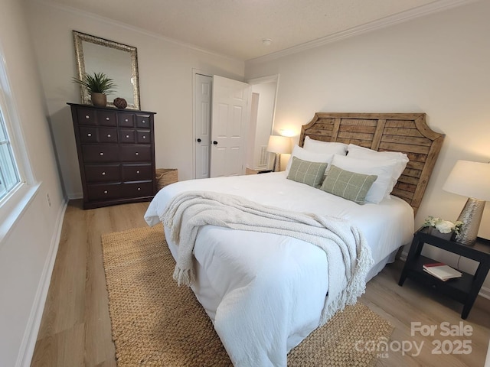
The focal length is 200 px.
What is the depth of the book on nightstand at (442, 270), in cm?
164.0
